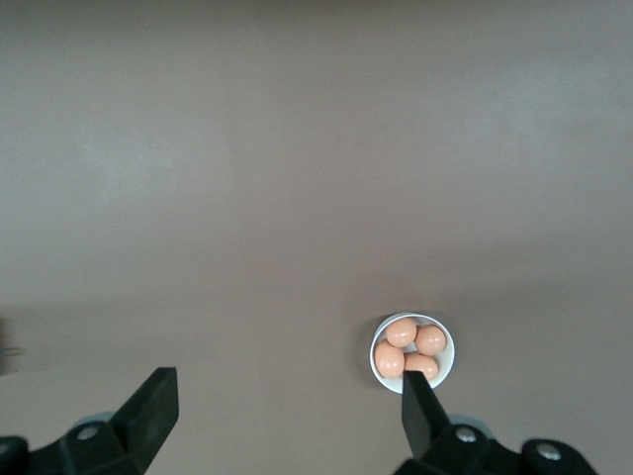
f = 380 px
To grab the bowl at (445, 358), do I steer left or right?
Answer:
right
does the gripper need to shift right to line up with the tan-orange egg at (401, 332)
Yes or no?
Answer:
yes
Would moving the gripper 80 cm in its pointing direction leave it still before the bowl? Yes or no?
Answer:
no
How far does the TCP still need to travel forward to reach the level of the tan-orange egg at (401, 332)?
Answer:
35.2 cm
